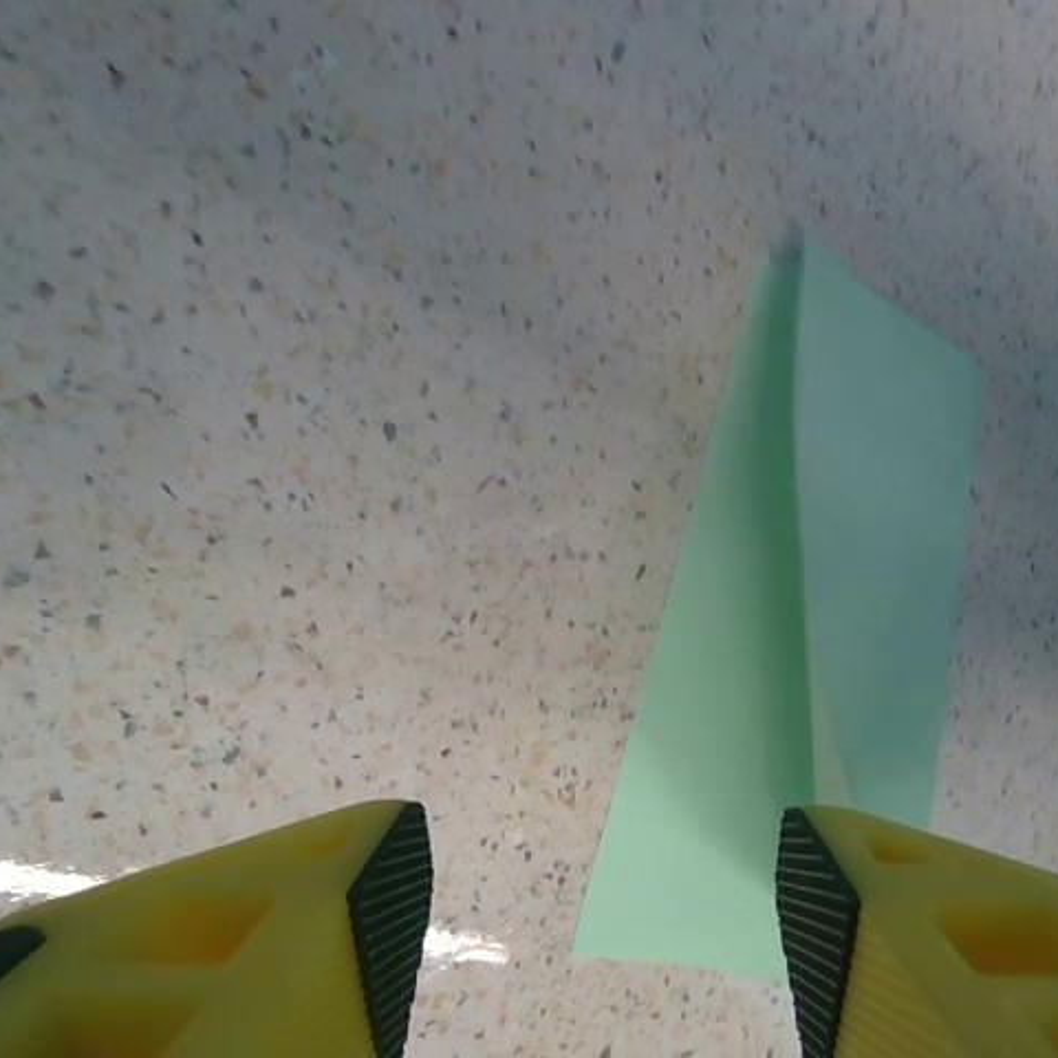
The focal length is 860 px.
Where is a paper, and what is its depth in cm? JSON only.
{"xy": [825, 530], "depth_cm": 24.9}
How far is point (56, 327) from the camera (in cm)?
15.3
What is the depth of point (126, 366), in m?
0.159
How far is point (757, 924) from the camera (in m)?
0.252
